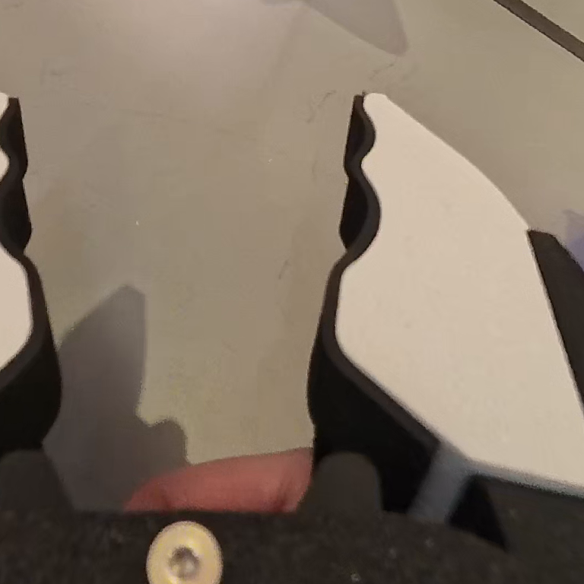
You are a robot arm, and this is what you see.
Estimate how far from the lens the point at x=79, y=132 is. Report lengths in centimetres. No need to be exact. 19 centimetres
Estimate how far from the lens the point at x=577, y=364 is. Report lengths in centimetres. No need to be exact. 8 centimetres
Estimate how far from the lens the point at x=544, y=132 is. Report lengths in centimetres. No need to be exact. 34 centimetres
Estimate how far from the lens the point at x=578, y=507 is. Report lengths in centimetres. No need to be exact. 7 centimetres
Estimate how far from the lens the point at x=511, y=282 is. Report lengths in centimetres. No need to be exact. 9 centimetres
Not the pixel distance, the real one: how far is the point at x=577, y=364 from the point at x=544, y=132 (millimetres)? 298 millimetres
